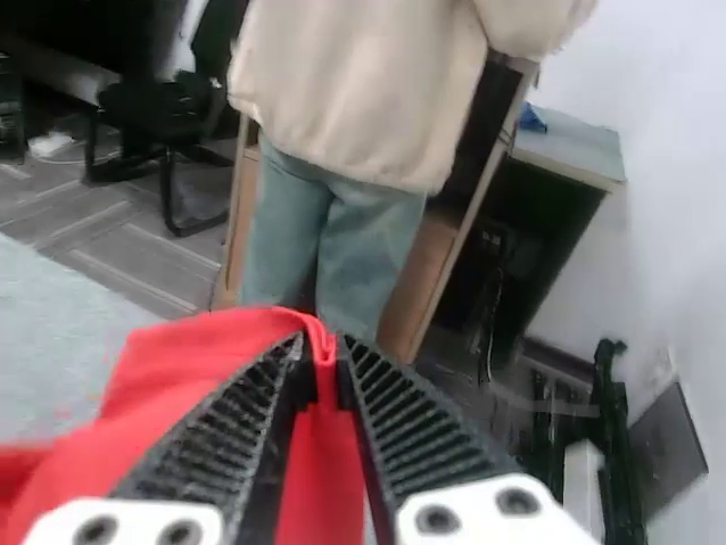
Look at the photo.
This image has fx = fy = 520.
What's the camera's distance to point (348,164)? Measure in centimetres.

79.8

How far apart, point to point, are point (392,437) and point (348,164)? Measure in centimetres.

73.1

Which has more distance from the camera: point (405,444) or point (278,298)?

point (278,298)

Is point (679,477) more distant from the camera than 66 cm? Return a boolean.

True

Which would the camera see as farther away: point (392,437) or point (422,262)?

point (422,262)

